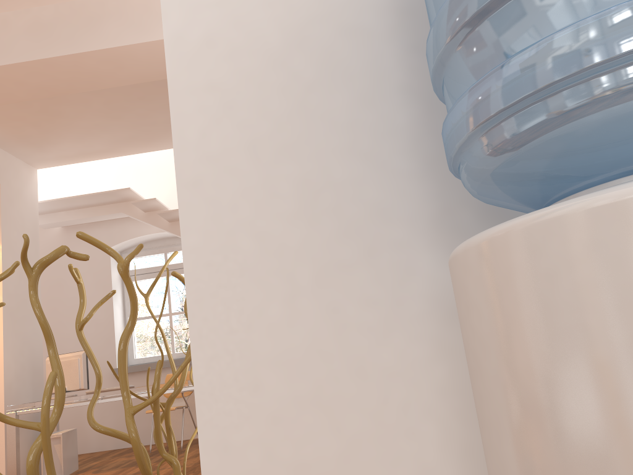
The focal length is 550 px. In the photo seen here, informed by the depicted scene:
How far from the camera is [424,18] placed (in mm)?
867

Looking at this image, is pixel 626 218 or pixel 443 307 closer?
pixel 626 218

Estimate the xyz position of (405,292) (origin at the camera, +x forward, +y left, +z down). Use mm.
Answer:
(783, -128, 79)

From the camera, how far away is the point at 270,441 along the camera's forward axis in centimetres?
75

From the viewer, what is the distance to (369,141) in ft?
2.73

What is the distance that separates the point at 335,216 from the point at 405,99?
212mm

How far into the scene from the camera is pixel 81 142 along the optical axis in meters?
5.94

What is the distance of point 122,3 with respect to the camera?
12.2 ft

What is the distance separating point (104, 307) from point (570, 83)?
7642 mm

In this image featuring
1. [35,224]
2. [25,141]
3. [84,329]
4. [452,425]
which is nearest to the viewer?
[452,425]

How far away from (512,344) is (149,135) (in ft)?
19.8

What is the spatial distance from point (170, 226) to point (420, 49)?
6284 mm

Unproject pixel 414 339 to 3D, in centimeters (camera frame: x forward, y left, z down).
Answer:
(77, -14, 14)

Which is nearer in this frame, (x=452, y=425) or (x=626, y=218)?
(x=626, y=218)

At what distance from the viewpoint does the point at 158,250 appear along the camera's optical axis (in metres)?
7.80

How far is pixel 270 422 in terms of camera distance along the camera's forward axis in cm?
76

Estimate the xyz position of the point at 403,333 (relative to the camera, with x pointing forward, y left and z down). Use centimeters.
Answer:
(77, -12, 14)

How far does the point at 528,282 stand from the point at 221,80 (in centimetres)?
62

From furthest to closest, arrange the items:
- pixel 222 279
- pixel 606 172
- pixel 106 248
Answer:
pixel 106 248
pixel 222 279
pixel 606 172

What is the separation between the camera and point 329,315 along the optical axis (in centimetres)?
78

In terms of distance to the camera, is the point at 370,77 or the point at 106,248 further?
the point at 106,248

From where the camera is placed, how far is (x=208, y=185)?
2.74ft

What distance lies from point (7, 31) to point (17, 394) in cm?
356
